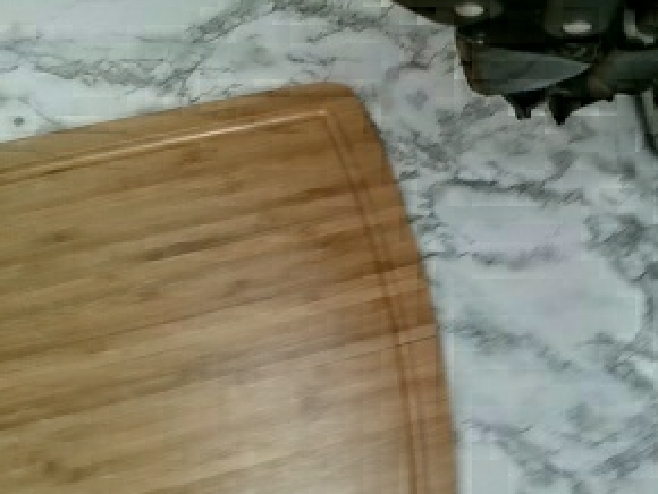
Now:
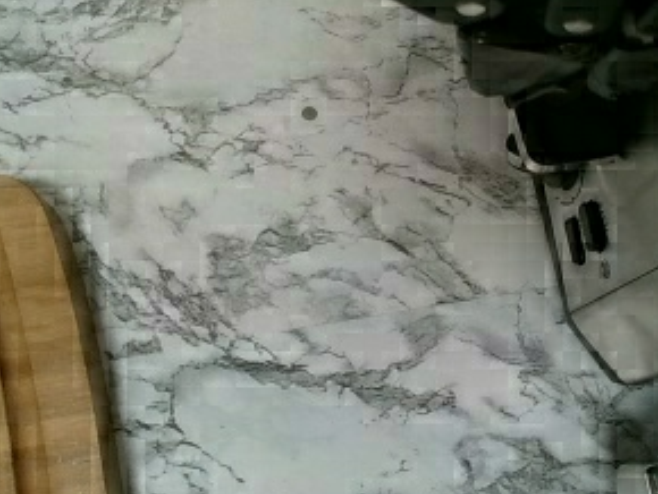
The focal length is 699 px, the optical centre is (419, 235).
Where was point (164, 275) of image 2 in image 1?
[415, 134]
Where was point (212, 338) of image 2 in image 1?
[446, 169]
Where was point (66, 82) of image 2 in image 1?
[340, 22]
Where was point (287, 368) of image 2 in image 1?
[488, 183]
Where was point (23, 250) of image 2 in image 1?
[349, 123]
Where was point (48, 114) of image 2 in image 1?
[334, 44]
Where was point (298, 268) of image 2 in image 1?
[487, 126]
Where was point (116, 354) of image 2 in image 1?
[397, 179]
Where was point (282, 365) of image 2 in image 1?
[486, 182]
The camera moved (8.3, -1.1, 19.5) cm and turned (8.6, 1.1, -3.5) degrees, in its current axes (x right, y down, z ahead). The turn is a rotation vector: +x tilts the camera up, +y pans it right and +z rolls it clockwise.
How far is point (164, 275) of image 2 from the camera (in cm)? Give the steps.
In image 1: (415, 134)
Lens distortion: small
Corrected for the turn = (415, 134) rotated by (-8.6, -1.1, 3.5) degrees = (405, 239)
Parallax in x = 405 - 164 = 241 px
Pixels from centre = 405 - 419 = -14 px
Depth = (focal length * move right - pixels from centre * move ahead) / parallax = (699 * 8.3 - (-14) * 19.5) / 241 = (5801.7 - (-273)) / 241 = 6074.7 / 241 = 25.2 cm
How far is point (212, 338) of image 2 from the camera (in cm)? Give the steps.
In image 1: (446, 169)
Lens distortion: small
Corrected for the turn = (446, 169) rotated by (-8.6, -1.1, 3.5) degrees = (433, 275)
Parallax in x = 433 - 212 = 221 px
Pixels from centre = 433 - 419 = 14 px
Depth = (focal length * move right - pixels from centre * move ahead) / parallax = (699 * 8.3 - 14 * 19.5) / 221 = (5801.7 - 273) / 221 = 5528.7 / 221 = 25.0 cm
